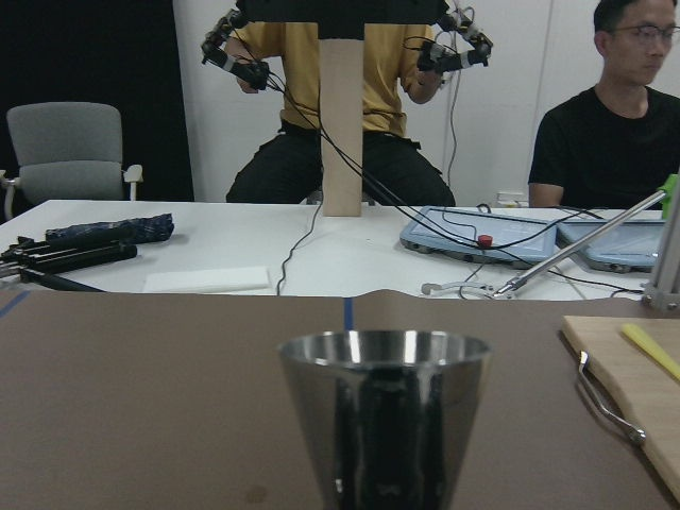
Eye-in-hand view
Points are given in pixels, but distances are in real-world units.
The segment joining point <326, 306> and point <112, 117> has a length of 1921 millimeters.
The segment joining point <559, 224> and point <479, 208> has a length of 201 millimeters.
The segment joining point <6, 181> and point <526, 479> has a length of 2272 millimeters.
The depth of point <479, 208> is 1221 millimeters.
